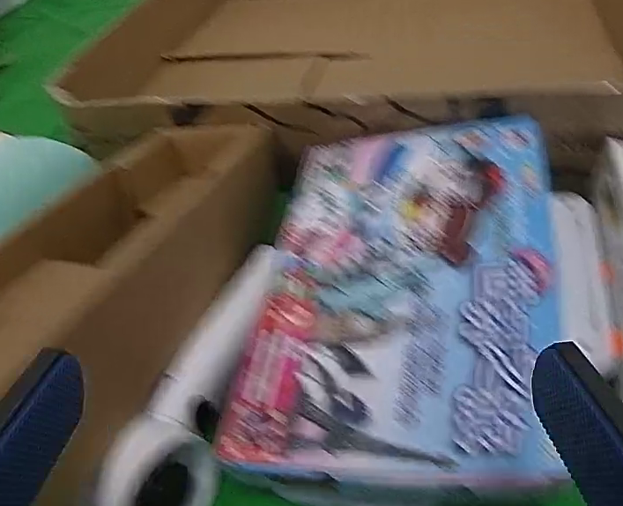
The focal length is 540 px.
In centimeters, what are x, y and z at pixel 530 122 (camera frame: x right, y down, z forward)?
(12.7, -7.3, 29.0)

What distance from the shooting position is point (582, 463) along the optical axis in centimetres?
8.7

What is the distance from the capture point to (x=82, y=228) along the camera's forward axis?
28.9 cm

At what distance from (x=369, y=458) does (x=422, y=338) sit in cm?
5.6

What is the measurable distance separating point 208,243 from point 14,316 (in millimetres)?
107

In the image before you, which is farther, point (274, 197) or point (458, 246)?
point (274, 197)

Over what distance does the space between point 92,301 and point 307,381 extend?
0.095m

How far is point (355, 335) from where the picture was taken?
238mm

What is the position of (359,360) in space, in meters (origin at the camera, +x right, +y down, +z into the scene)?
(0.020, 0.046, 0.229)

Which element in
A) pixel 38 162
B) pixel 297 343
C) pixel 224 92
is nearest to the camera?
pixel 297 343

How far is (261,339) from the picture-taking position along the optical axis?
0.253 meters

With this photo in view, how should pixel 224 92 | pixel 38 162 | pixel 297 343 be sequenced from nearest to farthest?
pixel 297 343 < pixel 38 162 < pixel 224 92

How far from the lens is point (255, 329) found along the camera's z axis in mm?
259

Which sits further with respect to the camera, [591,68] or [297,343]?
[591,68]

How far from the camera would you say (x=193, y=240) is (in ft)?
0.872

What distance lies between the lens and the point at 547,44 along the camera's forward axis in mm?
470

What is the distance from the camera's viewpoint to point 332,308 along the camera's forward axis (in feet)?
0.827

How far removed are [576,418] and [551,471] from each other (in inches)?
4.08

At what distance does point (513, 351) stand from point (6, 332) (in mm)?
211

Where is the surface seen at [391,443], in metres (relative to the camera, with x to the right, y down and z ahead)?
(0.031, 0.074, 0.200)

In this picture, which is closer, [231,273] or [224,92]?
[231,273]

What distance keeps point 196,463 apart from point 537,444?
0.144 m

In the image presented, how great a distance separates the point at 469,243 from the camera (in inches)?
9.86
